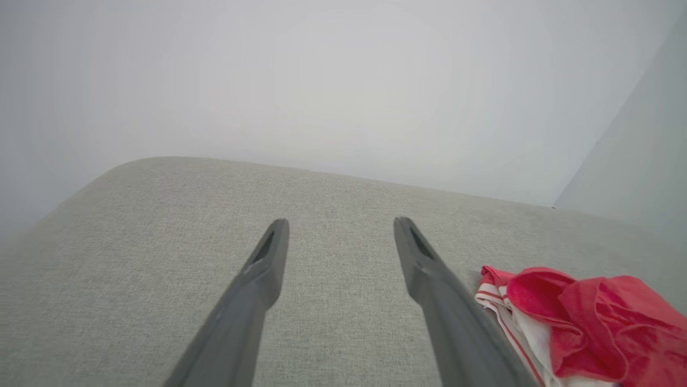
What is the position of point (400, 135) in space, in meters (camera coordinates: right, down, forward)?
(0.133, -0.108, 0.588)

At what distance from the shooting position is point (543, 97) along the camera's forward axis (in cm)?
58.3

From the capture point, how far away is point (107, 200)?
12.26 inches

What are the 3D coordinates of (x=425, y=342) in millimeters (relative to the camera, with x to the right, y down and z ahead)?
(69, 129, 210)

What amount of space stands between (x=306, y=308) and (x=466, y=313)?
18.2cm

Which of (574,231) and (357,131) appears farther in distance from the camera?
(357,131)

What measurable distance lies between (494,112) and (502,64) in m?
0.101

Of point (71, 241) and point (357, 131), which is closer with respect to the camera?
point (71, 241)

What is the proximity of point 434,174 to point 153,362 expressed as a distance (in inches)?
24.10

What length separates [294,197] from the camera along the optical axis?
0.358 m

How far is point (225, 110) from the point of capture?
52.0 centimetres

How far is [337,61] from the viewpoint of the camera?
1.643 feet

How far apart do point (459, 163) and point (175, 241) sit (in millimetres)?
603

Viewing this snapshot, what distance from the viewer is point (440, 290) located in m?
0.069

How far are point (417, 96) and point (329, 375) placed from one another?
51.7 cm

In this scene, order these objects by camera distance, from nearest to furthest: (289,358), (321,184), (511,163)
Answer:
(289,358) → (321,184) → (511,163)

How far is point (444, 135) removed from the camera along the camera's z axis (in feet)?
1.969

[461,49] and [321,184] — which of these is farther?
[461,49]

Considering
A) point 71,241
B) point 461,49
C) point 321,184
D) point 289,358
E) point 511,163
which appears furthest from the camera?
point 511,163

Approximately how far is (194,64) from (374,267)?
18.77 inches

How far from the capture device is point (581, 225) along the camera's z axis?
0.440m

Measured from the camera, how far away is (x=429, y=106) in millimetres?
564

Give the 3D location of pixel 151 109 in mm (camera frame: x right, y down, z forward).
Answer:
(-367, -143, 502)
